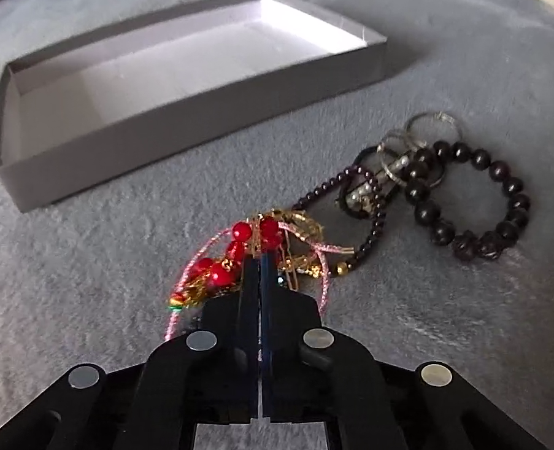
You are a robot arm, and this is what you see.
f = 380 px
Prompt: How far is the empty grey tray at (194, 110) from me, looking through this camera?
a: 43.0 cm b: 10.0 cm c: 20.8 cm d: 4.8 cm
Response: c

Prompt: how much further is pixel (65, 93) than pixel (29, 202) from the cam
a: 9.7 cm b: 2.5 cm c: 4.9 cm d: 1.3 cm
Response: a

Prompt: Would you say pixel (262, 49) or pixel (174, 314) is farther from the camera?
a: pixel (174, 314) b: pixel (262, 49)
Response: b

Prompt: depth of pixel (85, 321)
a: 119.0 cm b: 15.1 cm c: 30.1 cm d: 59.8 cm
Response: b

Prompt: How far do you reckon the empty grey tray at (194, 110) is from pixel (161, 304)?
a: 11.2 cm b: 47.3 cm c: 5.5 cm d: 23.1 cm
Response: a

